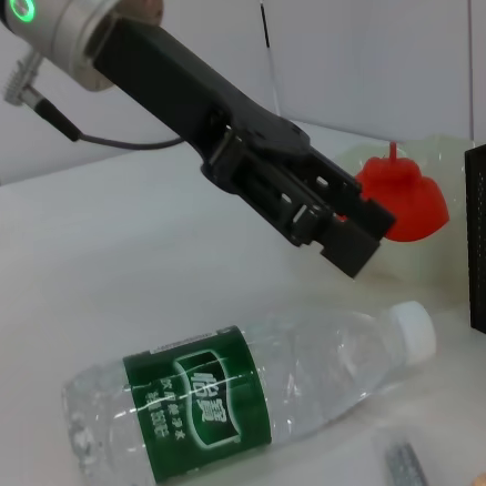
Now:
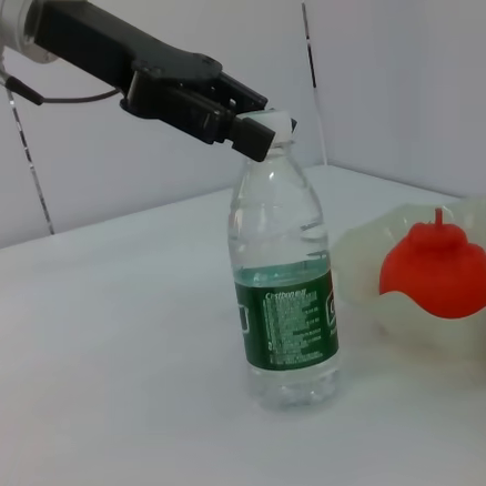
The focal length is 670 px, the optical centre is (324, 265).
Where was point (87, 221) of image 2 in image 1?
[31, 170]
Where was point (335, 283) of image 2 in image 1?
hidden
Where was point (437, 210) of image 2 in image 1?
[391, 144]
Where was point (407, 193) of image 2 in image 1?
[360, 141]
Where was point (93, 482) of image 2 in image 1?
[50, 405]
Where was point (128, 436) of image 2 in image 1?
[84, 364]
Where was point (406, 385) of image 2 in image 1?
[362, 310]
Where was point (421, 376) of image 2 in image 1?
[376, 302]
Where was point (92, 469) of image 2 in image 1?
[48, 395]
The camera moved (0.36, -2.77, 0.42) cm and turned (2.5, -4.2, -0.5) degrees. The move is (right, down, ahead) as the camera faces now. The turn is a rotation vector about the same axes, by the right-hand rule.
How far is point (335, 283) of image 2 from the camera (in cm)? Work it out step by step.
Same point in image 1: hidden, so can't triangulate
Estimated depth ≈ 49.8 cm
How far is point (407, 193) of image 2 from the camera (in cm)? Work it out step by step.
Same point in image 1: (360, 141)
Lens distortion: small
Without the rotation = (360, 141) rotated by (-2.5, 4.2, 0.5) degrees = (410, 171)
Parallax in y = 171 - 193 = -22 px
Pixels from centre = 171 - 265 = -94 px
Depth = (focal length · move down - pixels from centre · move ahead) / parallax = (670 · (-2.77) - (-94) · 0.42) / (-22) = (-1855.9 - (-39.48)) / (-22) = -1816.42 / (-22) = 82.6 cm
